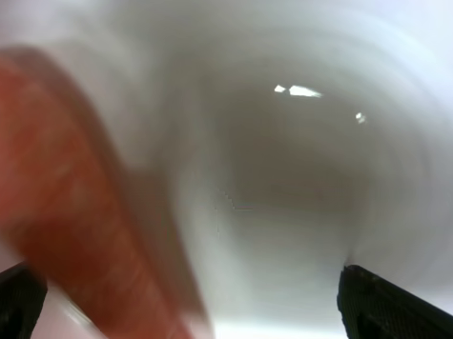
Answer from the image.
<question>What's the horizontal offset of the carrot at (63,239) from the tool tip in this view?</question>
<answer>1.4 in to the left</answer>
